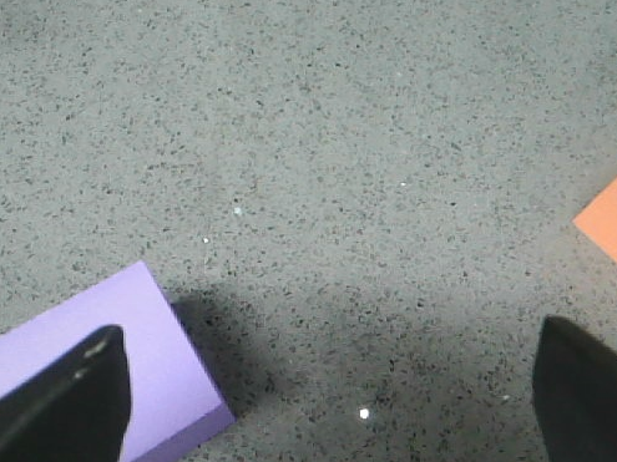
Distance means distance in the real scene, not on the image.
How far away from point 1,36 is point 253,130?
0.145 metres

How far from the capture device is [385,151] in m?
0.314

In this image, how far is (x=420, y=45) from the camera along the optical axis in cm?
34.0

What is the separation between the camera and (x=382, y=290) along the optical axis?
0.287 metres

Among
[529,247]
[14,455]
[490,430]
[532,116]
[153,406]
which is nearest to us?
[14,455]

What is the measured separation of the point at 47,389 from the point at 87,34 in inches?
11.24

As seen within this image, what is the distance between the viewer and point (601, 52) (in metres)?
0.343

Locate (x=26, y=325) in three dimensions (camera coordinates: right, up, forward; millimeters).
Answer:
(-95, -32, 216)

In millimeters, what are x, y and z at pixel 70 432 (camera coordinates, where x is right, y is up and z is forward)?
(-35, -30, 94)

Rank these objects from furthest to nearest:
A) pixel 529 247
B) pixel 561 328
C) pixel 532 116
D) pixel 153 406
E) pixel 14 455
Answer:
pixel 532 116 → pixel 529 247 → pixel 153 406 → pixel 561 328 → pixel 14 455

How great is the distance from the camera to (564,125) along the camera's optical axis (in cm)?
32.4

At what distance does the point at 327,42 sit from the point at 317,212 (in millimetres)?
103

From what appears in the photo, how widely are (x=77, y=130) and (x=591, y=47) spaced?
0.935ft

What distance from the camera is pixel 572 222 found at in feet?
0.994

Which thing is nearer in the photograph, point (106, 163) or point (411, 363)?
point (411, 363)

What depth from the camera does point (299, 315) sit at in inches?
11.06

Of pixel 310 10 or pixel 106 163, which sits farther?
pixel 310 10

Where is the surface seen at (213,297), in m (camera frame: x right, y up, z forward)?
(-0.043, -0.030, 0.283)

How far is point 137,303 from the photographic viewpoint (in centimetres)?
22.0

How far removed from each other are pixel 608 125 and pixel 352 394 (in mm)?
200

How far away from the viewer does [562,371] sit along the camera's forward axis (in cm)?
10.4

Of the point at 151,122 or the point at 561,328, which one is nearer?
the point at 561,328

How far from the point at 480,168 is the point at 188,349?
17.7cm
